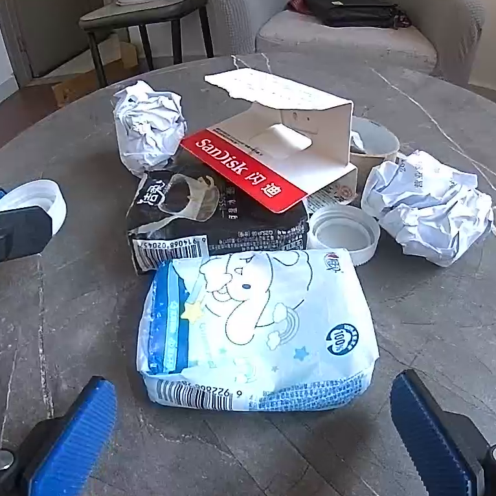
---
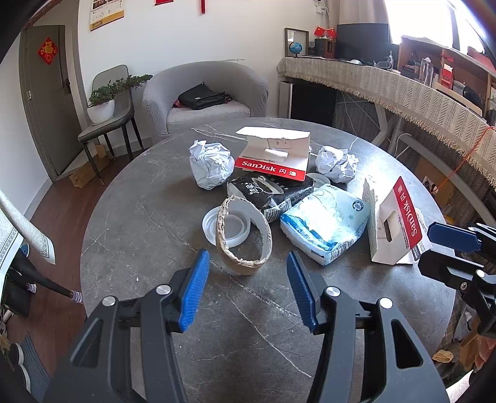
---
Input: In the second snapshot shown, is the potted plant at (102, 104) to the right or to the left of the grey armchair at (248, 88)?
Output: Left
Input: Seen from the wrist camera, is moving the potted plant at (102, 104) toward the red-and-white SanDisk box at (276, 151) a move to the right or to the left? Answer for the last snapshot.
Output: Right
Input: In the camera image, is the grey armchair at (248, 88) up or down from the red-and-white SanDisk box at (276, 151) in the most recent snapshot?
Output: Up
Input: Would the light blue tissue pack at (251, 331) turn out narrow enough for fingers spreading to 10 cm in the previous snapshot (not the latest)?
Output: Yes
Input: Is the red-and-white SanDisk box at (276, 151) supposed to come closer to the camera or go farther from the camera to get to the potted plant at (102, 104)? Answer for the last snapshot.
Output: Farther
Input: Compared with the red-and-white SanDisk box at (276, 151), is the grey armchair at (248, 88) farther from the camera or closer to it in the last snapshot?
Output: Farther
